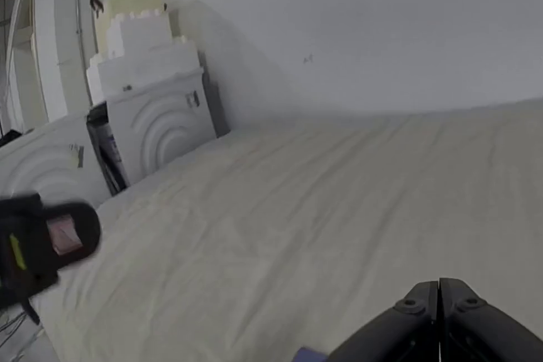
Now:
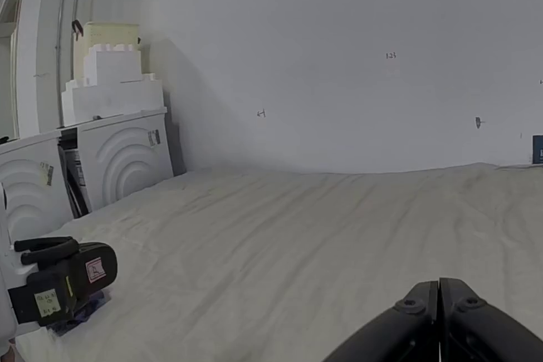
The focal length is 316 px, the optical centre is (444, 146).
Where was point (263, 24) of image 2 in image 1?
out of view
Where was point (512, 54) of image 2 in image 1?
out of view
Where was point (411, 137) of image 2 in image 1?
[478, 70]
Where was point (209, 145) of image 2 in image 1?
[253, 101]
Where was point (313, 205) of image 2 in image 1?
[382, 148]
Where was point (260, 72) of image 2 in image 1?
[303, 16]
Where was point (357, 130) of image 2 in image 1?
[417, 66]
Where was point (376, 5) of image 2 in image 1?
out of view
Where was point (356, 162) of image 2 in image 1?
[418, 102]
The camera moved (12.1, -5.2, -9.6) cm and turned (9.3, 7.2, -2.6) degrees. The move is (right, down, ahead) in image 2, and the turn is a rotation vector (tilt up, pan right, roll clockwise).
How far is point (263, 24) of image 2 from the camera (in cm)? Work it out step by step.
In image 1: out of view, so can't triangulate
Depth ~ 123.0 cm
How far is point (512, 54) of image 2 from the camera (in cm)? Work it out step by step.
In image 1: out of view, so can't triangulate
Depth ~ 120.2 cm
